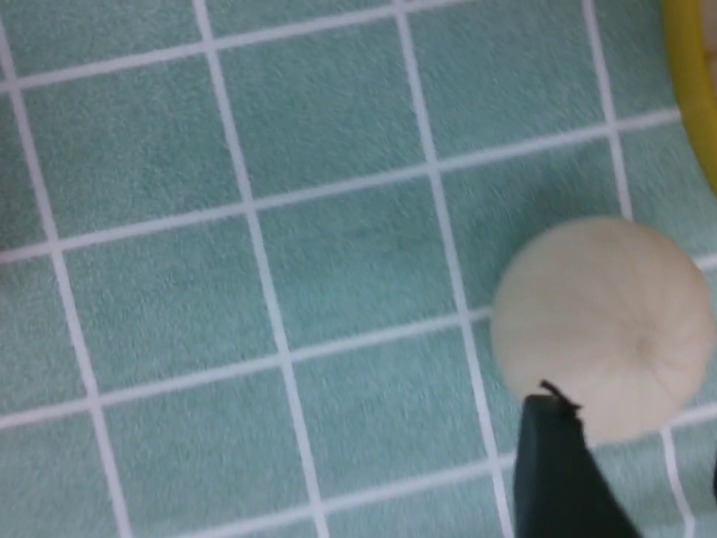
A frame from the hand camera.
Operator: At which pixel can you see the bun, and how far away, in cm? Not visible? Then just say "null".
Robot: (603, 328), 14.6 centimeters
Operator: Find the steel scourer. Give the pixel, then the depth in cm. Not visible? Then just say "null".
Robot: null
